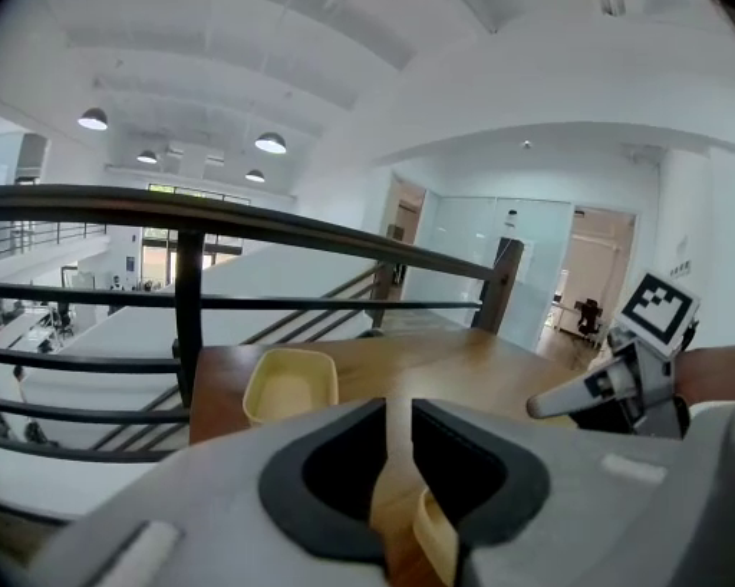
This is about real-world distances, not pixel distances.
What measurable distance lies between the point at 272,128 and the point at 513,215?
5006mm

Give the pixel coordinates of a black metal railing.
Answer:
(197, 211)

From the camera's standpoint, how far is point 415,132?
1964 millimetres

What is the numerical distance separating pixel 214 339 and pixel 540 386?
6.823 feet

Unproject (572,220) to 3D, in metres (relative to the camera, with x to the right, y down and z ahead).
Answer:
(2.633, -0.983, 2.019)

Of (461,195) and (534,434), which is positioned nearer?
(534,434)

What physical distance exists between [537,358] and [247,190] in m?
6.505

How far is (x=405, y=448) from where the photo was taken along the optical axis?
0.834ft

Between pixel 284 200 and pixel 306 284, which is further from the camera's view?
pixel 284 200

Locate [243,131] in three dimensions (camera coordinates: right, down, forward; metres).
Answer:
(-2.790, -3.465, 3.833)

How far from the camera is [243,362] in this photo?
373 mm

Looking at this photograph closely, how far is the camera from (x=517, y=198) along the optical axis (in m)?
2.589

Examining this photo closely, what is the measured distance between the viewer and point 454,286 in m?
3.221

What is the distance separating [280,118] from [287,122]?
0.196 metres

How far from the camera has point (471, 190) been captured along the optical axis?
10.160 feet

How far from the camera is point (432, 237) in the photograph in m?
3.870

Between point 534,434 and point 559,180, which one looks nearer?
point 534,434

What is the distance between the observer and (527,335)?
2564 mm
